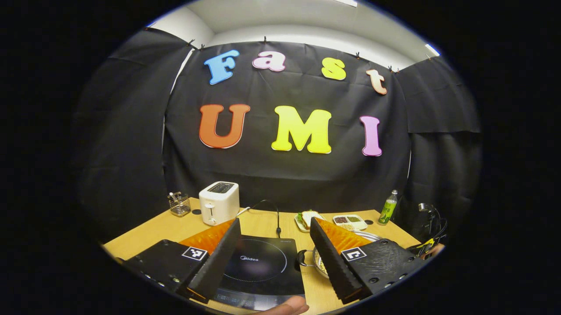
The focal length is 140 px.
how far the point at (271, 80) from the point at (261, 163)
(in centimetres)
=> 59.2
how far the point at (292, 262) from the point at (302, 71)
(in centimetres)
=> 110.4
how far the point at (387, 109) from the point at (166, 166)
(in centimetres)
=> 158.0
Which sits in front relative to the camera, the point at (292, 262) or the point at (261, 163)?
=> point at (292, 262)
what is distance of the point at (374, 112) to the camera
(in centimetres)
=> 75.5
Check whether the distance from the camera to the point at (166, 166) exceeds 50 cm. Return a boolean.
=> true
